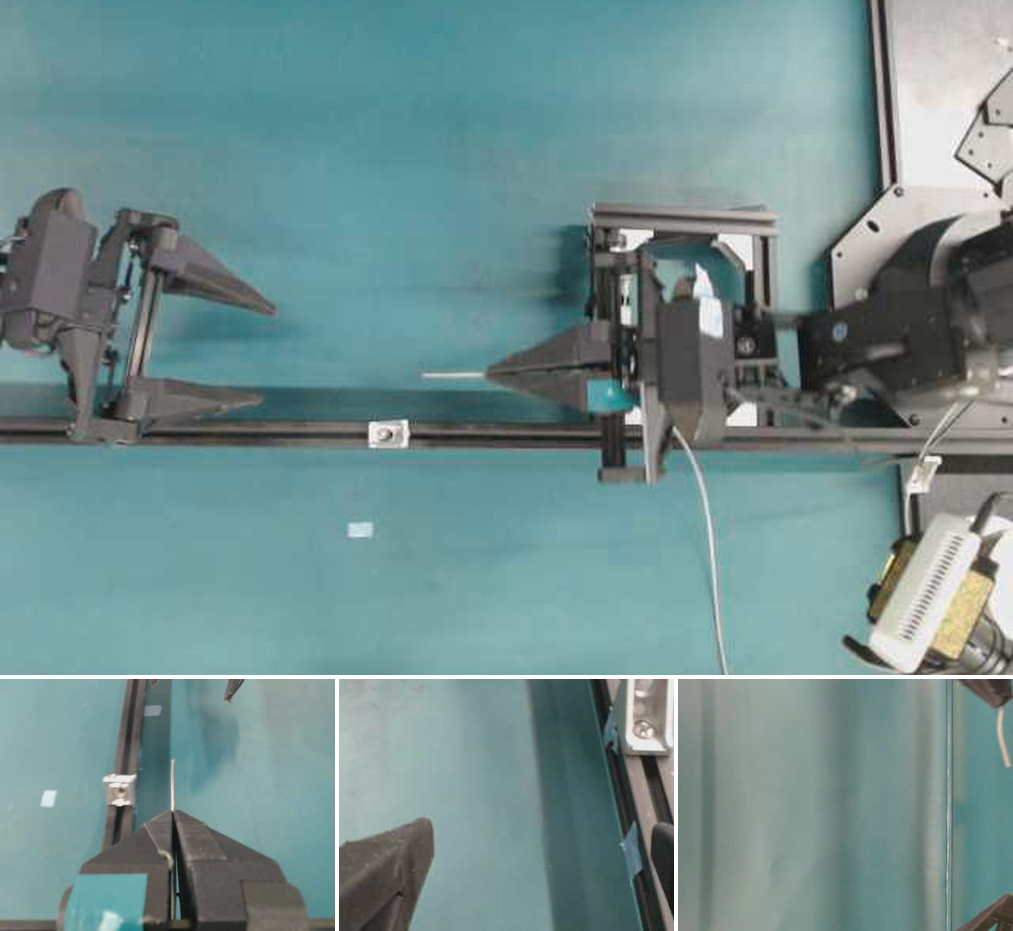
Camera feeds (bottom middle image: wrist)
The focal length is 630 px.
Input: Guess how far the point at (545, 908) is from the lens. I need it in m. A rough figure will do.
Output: 0.24 meters
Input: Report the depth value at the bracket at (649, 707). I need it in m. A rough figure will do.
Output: 0.25 meters
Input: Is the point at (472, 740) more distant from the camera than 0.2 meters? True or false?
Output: true
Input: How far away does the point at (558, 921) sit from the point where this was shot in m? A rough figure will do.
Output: 0.23 meters
